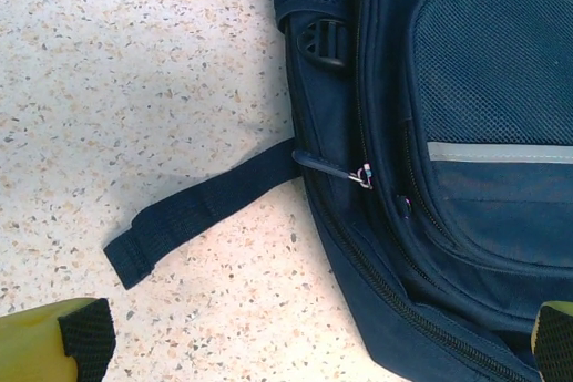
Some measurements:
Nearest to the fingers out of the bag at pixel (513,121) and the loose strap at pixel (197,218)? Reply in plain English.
The hand is nearer to either the bag at pixel (513,121) or the loose strap at pixel (197,218), and that one is the loose strap.
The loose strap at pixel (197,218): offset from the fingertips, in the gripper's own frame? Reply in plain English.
Using the gripper's own axes, the move from the fingertips to the loose strap at pixel (197,218) is 0.064 m to the left, 0.055 m down and 0.120 m forward.
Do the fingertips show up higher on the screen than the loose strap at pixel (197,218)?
No.
